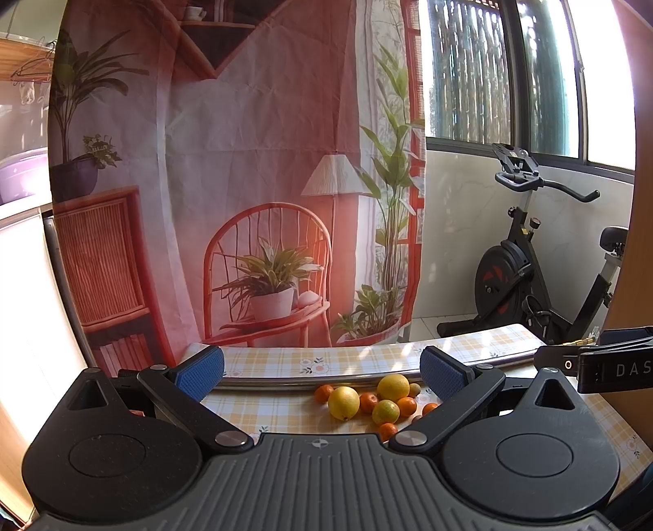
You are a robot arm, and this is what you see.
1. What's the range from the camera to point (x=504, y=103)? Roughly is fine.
roughly 1.5 meters
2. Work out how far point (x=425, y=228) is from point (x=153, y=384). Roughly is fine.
roughly 1.6 meters
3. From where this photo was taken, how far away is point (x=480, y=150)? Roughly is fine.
roughly 1.5 meters
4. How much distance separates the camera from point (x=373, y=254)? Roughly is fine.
roughly 1.1 meters
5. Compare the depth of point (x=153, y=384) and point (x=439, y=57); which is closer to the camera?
point (x=153, y=384)
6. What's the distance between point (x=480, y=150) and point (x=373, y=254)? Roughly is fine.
roughly 1.1 meters
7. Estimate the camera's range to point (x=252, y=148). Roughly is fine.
roughly 0.7 meters
